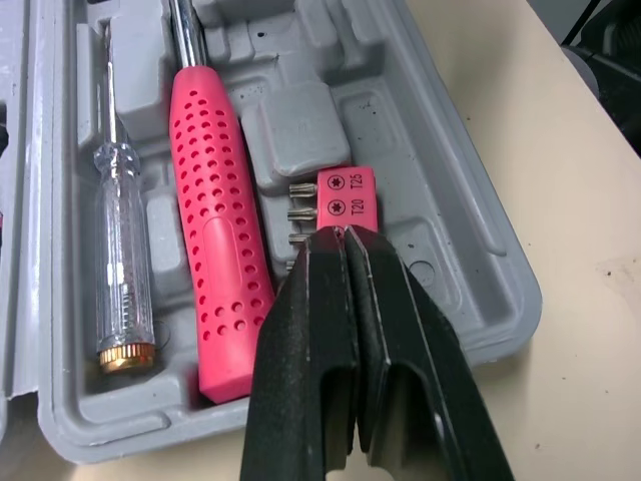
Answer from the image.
The scene depth at the pink bit holder @ (348, 196) is 111 millimetres.
From the tool case @ (498, 286) to the pink bit holder @ (348, 196) it is 47 millimetres.
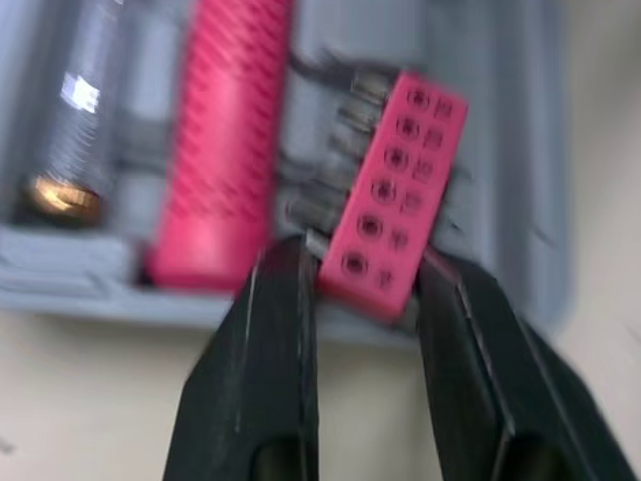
The scene depth at the spot at (301, 29) is 126 millimetres.
From the rectangular pink plastic bit holder @ (391, 198) to the spot at (487, 47) it is 60 millimetres.
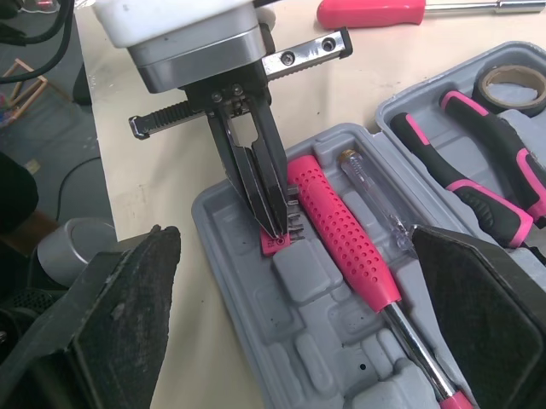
The scene depth at the pink bit holder @ (275, 246) is 185 millimetres.
From the pink bit holder @ (275, 246) to the spot at (299, 192) it is 37 millimetres.
